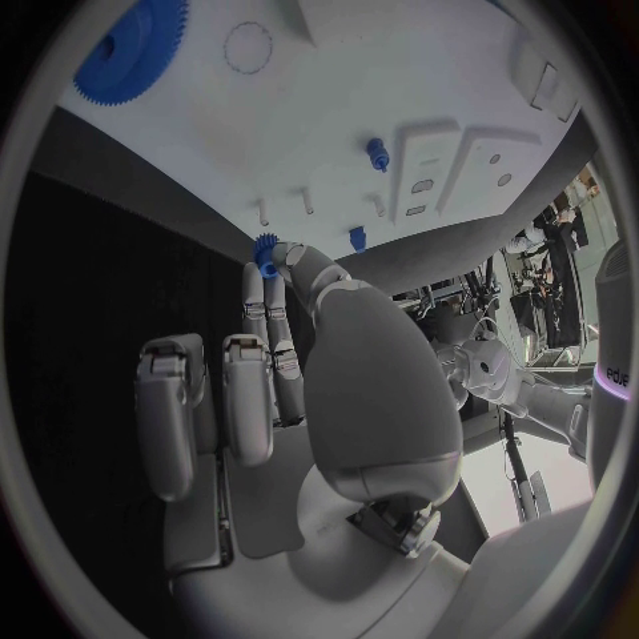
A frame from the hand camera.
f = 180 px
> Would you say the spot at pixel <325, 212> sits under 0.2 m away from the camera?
yep
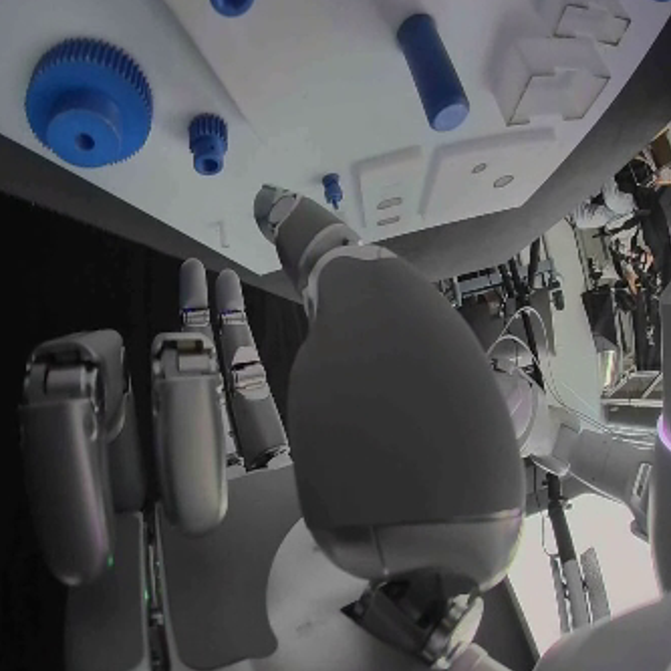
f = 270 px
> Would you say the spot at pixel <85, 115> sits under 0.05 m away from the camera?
nope
